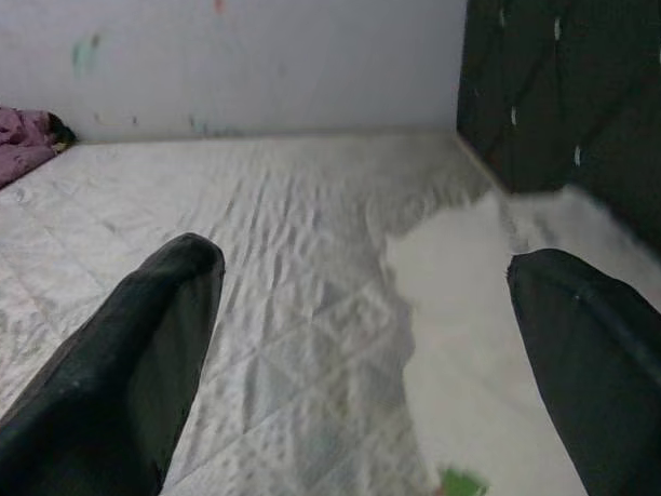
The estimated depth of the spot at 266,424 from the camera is 530 millimetres.
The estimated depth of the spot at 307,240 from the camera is 871 millimetres.
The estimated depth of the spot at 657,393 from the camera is 62 millimetres.
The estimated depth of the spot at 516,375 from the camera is 393 millimetres.
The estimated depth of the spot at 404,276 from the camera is 631 millimetres.
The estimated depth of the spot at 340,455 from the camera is 496 millimetres.
